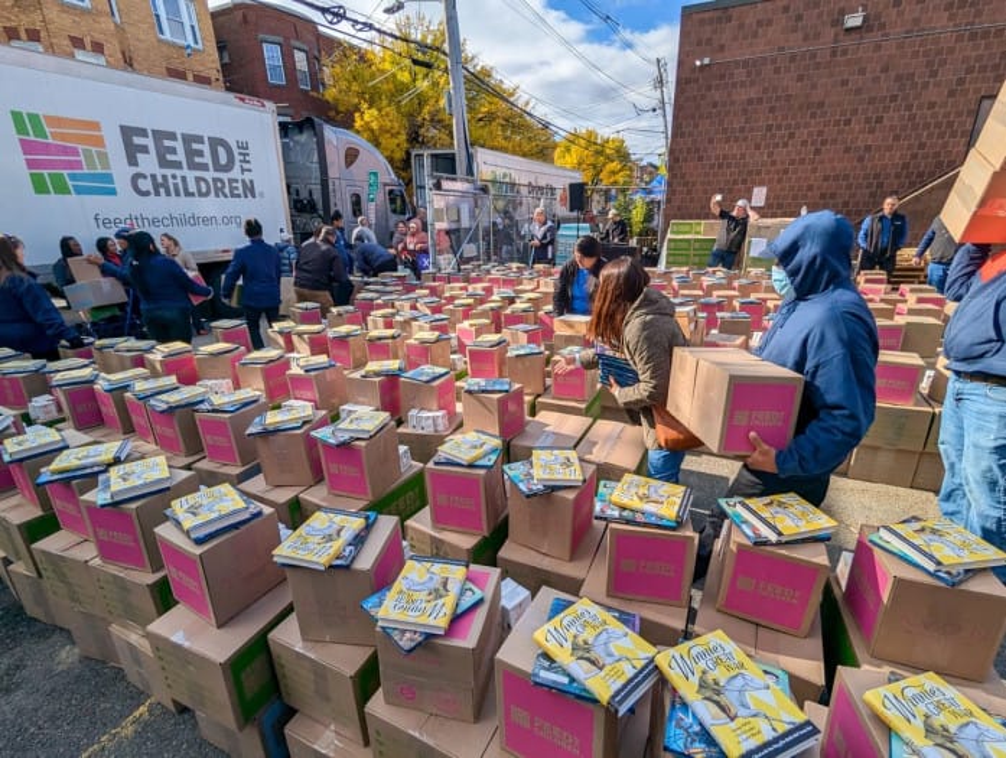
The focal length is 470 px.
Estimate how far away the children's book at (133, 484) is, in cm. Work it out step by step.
Opposite edges: (95, 492), (170, 468)
Physical size ~ 33.2 cm
Size in pixels = sqrt((170 - 95)**2 + (492 - 468)**2) = 79 px
Depth = focal length * physical size / size in pixels = 470 * 33.2 / 79 = 197.5 cm
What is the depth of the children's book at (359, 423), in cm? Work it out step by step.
Opposite edges: (334, 424), (390, 422)
Physical size ~ 28.3 cm
Size in pixels = sqrt((390 - 334)**2 + (424 - 422)**2) = 56 px
Depth = focal length * physical size / size in pixels = 470 * 28.3 / 56 = 237.5 cm
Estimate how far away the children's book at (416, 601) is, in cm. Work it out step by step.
Opposite edges: (387, 591), (458, 602)
Physical size ~ 21.1 cm
Size in pixels = sqrt((458 - 387)**2 + (602 - 591)**2) = 72 px
Depth = focal length * physical size / size in pixels = 470 * 21.1 / 72 = 137.7 cm
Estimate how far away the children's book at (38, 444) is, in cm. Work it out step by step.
Opposite edges: (0, 452), (64, 436)
Physical size ~ 33.7 cm
Size in pixels = sqrt((64 - 0)**2 + (452 - 436)**2) = 66 px
Depth = focal length * physical size / size in pixels = 470 * 33.7 / 66 = 240.0 cm
